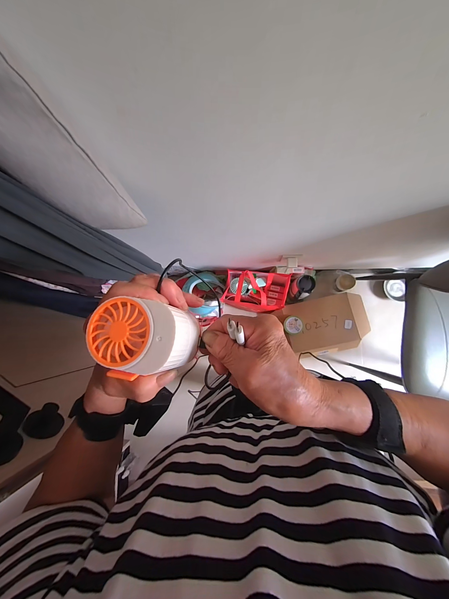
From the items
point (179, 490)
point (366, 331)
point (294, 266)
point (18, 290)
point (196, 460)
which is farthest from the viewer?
point (366, 331)

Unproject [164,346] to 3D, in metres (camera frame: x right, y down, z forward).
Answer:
(-0.040, 0.032, 0.141)

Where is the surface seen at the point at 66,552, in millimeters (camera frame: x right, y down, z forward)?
(-126, 202, 169)

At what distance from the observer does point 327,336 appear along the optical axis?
3.748ft

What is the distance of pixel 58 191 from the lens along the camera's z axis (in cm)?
31.4

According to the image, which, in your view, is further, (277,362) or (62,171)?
(62,171)

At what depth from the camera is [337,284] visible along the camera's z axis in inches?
45.91

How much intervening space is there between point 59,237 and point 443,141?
1.22 metres

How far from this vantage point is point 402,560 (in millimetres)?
119

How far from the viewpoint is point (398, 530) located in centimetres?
13.2

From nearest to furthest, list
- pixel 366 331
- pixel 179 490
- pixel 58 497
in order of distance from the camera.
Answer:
pixel 179 490
pixel 58 497
pixel 366 331

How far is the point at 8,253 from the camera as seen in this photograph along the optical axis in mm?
334

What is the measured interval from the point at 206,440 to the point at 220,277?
100.6cm

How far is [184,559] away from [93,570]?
66mm

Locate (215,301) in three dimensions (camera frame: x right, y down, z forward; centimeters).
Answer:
(-5.0, 1.1, 116.8)

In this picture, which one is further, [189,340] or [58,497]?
[58,497]

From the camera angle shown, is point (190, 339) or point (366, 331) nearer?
point (190, 339)

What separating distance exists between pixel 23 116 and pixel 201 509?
42.4 cm

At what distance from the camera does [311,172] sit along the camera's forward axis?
841 millimetres

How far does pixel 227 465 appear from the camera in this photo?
0.636 feet

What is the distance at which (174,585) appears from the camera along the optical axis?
125 mm

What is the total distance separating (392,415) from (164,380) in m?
0.18

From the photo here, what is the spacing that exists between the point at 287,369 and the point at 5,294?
73.0 cm
